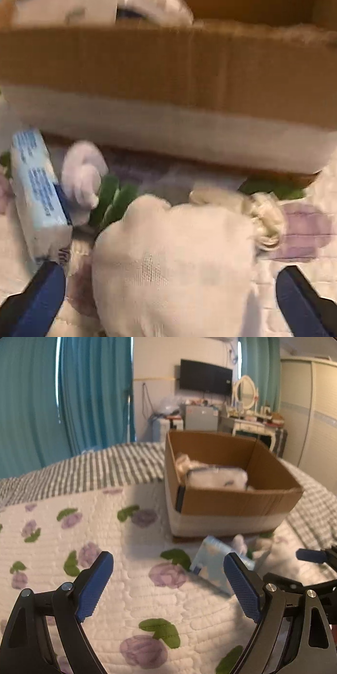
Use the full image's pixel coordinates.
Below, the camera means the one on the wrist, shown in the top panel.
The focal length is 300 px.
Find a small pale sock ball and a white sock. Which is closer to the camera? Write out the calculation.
Small pale sock ball: at (85, 172), depth ≈ 14.0 cm
White sock: at (177, 324), depth ≈ 8.9 cm
Comparison: 8.9 < 14.0
Closer: white sock
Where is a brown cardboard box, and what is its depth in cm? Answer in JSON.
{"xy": [172, 72], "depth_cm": 11.9}
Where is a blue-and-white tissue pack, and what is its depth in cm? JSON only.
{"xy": [39, 193], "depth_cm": 12.8}
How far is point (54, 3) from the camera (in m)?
0.13
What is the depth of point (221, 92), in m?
0.12
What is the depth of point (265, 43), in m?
0.10
